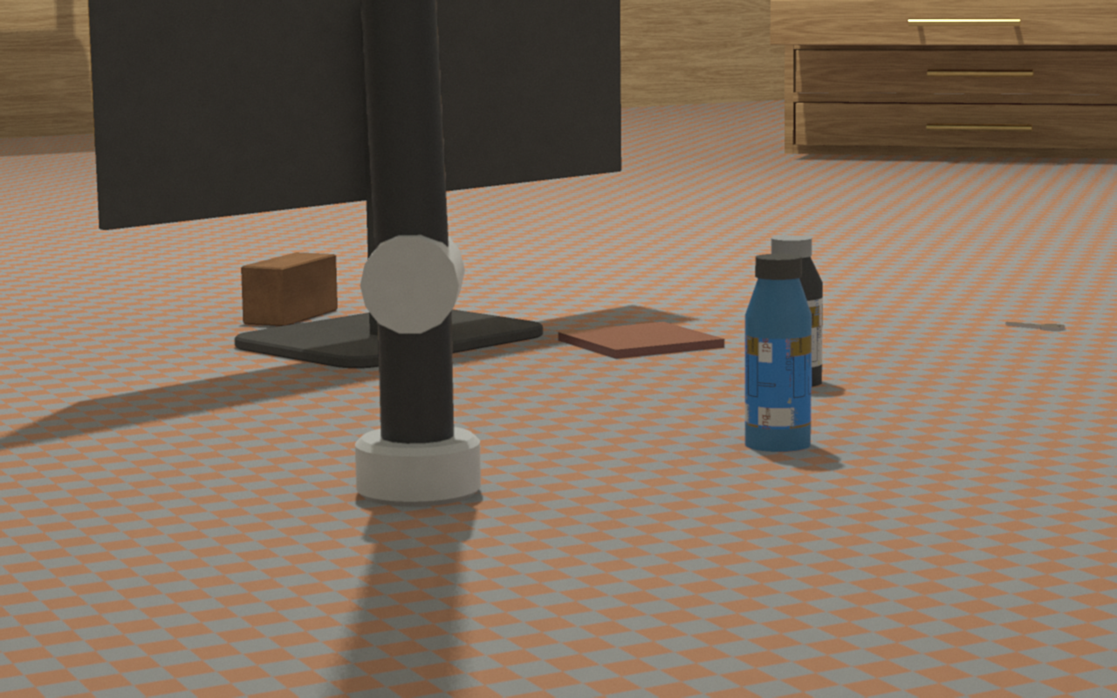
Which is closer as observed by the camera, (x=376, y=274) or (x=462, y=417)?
(x=376, y=274)

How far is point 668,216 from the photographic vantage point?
2.78 m

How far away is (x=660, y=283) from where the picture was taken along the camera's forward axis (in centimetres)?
223.0

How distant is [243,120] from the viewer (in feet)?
5.85

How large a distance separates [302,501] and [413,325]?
128 millimetres

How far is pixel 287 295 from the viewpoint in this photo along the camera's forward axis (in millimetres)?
2007

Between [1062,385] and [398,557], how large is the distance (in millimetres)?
651

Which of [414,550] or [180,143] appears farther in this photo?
[180,143]

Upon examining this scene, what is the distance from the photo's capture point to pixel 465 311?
2.01 m

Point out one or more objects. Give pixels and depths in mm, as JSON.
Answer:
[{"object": "monitor", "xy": [301, 126], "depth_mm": 1826}, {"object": "block", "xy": [289, 289], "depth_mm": 2009}]

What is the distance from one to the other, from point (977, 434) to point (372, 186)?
454 millimetres

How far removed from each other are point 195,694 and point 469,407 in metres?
0.64

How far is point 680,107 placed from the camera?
15.224 ft

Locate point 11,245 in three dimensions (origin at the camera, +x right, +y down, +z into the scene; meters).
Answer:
(-0.612, -0.116, 2.588)

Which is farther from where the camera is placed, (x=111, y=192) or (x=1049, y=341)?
(x=1049, y=341)

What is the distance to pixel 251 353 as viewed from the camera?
187.3 cm

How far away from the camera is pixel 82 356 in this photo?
73.67 inches

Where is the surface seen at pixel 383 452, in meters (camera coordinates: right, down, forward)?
(-0.102, 0.060, 1.350)
